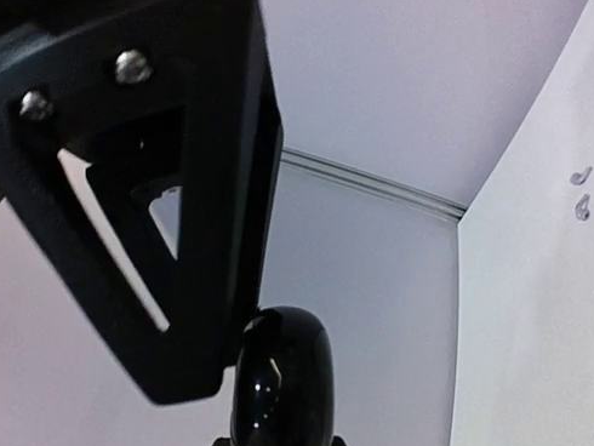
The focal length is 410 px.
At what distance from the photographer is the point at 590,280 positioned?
1.190 feet

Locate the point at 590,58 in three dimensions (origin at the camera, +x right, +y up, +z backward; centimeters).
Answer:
(40.8, 23.1, -44.4)

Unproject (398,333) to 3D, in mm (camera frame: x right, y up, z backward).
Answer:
(170, -184, -659)

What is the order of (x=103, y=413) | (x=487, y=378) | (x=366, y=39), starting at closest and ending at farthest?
(x=103, y=413), (x=487, y=378), (x=366, y=39)

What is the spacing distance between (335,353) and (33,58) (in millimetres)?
612

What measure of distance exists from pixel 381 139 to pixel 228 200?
2.589ft

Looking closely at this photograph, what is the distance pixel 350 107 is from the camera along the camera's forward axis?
2.569 ft

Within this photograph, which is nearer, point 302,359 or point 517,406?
point 302,359

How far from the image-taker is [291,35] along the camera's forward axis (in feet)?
2.30

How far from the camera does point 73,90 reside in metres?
0.07

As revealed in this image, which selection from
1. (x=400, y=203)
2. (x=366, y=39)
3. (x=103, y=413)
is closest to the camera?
(x=103, y=413)

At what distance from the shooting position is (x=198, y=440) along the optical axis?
19.08 inches

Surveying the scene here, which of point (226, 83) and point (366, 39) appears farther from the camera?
point (366, 39)

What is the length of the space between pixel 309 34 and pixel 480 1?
30.5cm

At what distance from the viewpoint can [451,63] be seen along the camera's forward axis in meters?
0.66

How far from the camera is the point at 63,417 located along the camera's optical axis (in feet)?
1.49

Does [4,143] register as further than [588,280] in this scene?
No

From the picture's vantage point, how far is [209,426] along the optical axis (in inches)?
19.74

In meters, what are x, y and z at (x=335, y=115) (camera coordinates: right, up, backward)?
(0.077, 0.214, -0.804)

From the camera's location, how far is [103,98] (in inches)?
2.79

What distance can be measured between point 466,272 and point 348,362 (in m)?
0.29
